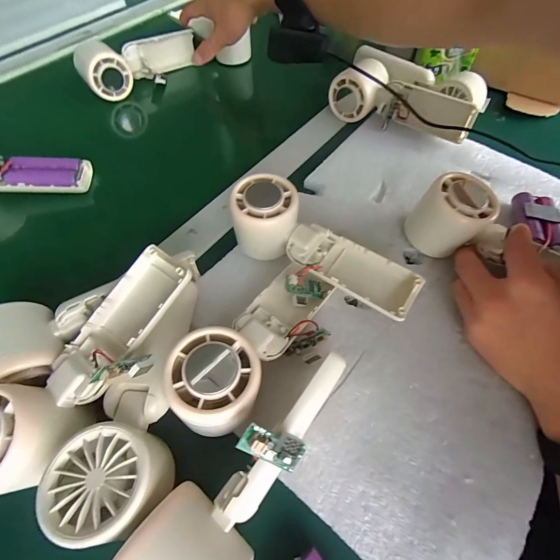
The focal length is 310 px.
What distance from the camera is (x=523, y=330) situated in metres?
0.201

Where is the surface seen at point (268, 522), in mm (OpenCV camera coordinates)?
(-7, 148, 189)

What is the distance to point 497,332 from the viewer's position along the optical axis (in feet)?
0.702

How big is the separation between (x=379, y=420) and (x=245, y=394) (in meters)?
0.104

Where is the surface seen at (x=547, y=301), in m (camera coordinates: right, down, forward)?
(0.169, 0.014, 0.197)

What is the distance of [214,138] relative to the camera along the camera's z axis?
0.572 metres

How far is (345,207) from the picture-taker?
0.319 m

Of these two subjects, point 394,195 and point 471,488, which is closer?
point 471,488

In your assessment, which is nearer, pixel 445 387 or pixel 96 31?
pixel 445 387

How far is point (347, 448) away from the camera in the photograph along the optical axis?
8.16 inches

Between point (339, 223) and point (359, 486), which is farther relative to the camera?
point (339, 223)

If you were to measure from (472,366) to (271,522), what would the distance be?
17.9 centimetres

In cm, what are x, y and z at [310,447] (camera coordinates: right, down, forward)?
(2.0, 11.2, 20.8)

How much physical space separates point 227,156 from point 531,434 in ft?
1.918

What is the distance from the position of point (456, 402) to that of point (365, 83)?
0.336 m

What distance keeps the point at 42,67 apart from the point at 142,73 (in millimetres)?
153

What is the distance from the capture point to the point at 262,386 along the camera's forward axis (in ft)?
0.753

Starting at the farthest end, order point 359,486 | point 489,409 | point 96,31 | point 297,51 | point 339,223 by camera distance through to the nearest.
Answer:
point 96,31 > point 297,51 > point 339,223 > point 489,409 > point 359,486

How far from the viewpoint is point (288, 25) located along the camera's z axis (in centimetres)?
34.5

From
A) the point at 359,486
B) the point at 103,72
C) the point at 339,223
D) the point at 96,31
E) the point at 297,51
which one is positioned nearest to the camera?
the point at 359,486

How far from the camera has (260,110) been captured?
0.542 m

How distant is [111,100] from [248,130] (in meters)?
0.219

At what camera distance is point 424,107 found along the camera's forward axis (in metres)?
0.359
